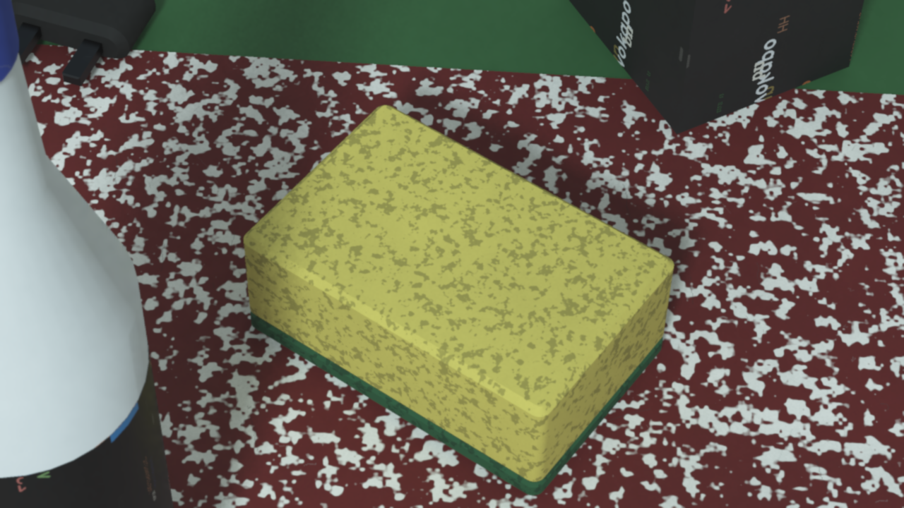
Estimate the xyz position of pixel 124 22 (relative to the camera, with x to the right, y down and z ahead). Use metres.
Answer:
(-0.106, -0.075, 0.691)

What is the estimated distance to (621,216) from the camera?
66.0cm

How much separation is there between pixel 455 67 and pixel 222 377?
0.474 feet

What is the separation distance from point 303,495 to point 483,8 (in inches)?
7.97

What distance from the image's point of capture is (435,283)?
23.19 inches

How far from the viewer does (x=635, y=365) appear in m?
0.61

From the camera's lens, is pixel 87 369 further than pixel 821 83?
No

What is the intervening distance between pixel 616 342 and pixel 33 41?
0.23 m

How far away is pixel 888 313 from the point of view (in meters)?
0.64

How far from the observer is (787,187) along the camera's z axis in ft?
2.19

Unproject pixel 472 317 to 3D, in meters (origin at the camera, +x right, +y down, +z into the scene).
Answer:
(0.005, 0.017, 0.582)

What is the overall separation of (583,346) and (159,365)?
0.422 feet

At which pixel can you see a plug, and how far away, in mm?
[82, 29], 690 mm

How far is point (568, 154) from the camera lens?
0.68 metres

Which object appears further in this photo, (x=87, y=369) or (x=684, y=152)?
(x=684, y=152)

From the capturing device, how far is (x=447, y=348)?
1.885ft

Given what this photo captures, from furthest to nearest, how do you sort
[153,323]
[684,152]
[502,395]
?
[684,152] > [153,323] > [502,395]

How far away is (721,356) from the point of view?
0.63m
